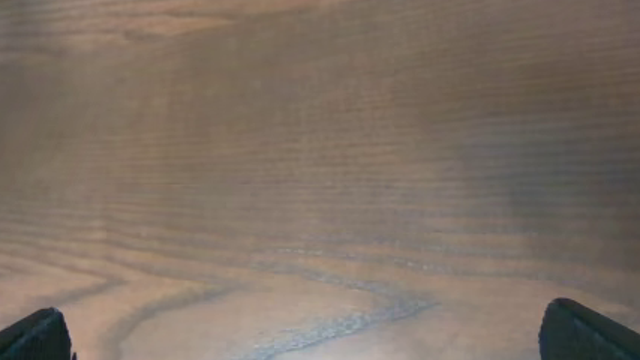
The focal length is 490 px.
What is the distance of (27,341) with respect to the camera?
8.2cm

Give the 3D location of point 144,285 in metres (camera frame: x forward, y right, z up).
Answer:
(0.300, -0.110, -0.066)

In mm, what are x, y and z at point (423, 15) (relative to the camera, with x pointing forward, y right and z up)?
(279, 59, 94)

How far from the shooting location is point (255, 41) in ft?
1.049

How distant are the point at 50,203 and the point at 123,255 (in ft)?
0.286

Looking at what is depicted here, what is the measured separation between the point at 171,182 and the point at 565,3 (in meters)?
0.248

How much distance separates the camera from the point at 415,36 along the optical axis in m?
0.277

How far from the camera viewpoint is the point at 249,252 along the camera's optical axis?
27.9 cm

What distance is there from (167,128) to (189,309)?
123mm

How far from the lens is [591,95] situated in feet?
0.770

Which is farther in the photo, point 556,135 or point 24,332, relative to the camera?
point 556,135

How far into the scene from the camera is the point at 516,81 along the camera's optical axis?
0.818 feet

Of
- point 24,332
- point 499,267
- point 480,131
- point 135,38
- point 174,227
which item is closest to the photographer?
point 24,332

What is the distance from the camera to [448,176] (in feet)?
0.817

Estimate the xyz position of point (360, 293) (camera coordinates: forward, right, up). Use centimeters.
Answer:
(25.0, 2.0, -5.7)

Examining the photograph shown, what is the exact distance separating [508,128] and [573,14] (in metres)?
0.067

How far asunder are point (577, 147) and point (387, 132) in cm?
9.1

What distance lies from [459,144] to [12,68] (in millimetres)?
390

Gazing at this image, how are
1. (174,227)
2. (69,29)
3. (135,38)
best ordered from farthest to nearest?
(69,29), (135,38), (174,227)

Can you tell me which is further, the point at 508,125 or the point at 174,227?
the point at 174,227

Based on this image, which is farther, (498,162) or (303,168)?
(303,168)

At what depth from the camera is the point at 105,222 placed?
1.066 feet

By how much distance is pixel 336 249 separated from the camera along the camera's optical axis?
0.260 metres
